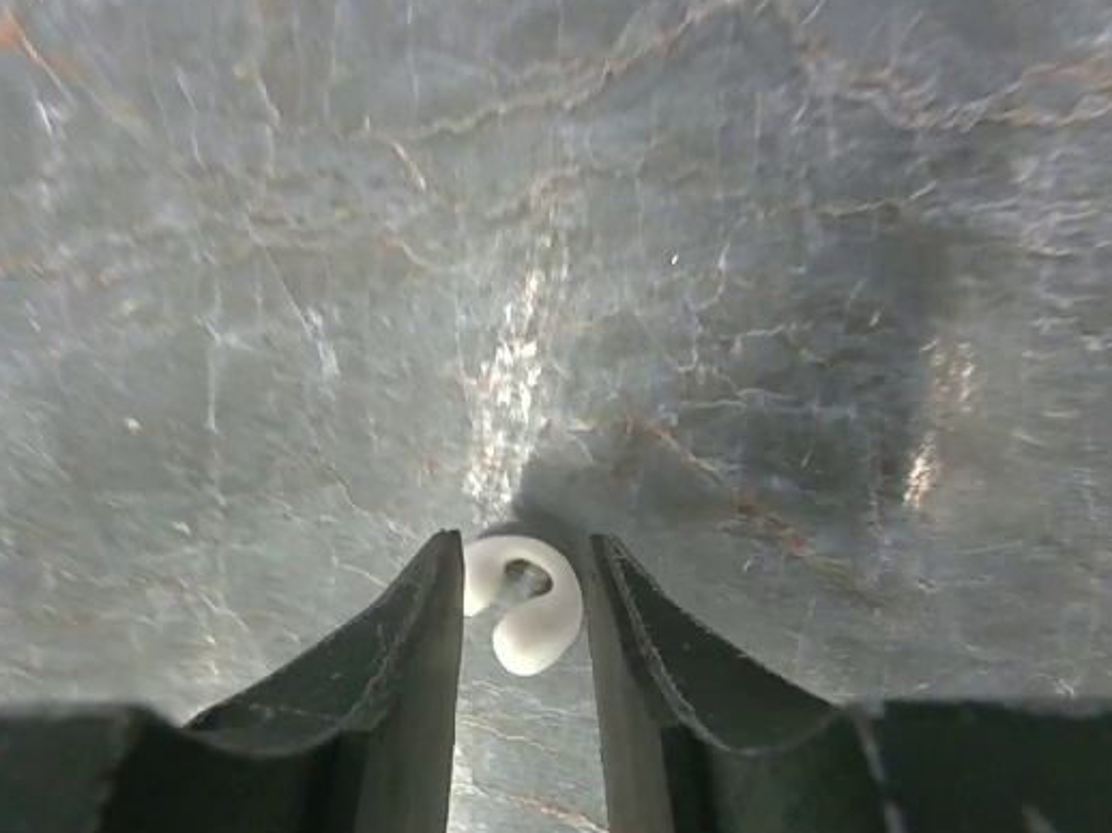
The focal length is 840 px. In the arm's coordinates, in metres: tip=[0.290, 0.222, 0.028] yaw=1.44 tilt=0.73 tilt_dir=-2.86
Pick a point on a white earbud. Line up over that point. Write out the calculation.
White earbud: pixel (537, 630)
Where the gripper would land: (553, 529)
Gap right in the image ≈ 0.001 m
Gap up in the image ≈ -0.016 m
Image right, in the arm's axes = (cos(yaw), sin(yaw)) = (cos(1.44), sin(1.44)) = (0.130, 0.991)
Image up, in the arm's axes = (-sin(yaw), cos(yaw)) = (-0.991, 0.130)
Move = gap right × image right + gap up × image up = 0.001 × (0.130, 0.991) + (-0.016) × (-0.991, 0.130) = (0.016, -0.001) m
Goal = tip + move = (0.290, 0.222) + (0.016, -0.001) = (0.306, 0.221) m
Length of the move = √(0.016² + (-0.001)²) = 0.016 m
Lined up to begin with (within 0.02 m)? 0.016 < 0.02, so yes
